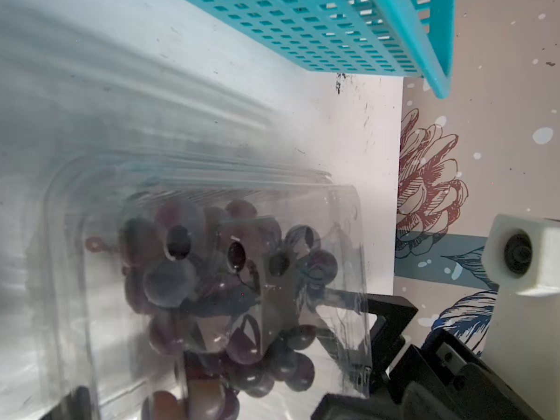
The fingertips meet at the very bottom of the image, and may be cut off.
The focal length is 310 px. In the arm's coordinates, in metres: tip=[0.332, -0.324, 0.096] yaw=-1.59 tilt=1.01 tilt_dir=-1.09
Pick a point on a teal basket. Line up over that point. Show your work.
Teal basket: at (355, 10)
Spot straight below the gripper: (103, 335)
Error right in the image: about 0.067 m
Error up in the image: about 0.134 m
Image right, in the arm's axes = (cos(yaw), sin(yaw)) = (cos(-1.59), sin(-1.59)) = (-0.019, -1.000)
Image up, in the arm's axes = (-sin(yaw), cos(yaw)) = (1.000, -0.019)
Move = error right * image right + error up * image up = 0.067 * (-0.019, -1.000) + 0.134 * (1.000, -0.019) = (0.133, -0.070) m
Target = tip + move = (0.332, -0.324) + (0.133, -0.070) = (0.465, -0.394) m
Distance to move = sqrt(0.133^2 + (-0.070)^2) = 0.150 m
Lined up already (within 0.02 m)? 0.150 >= 0.02, so no
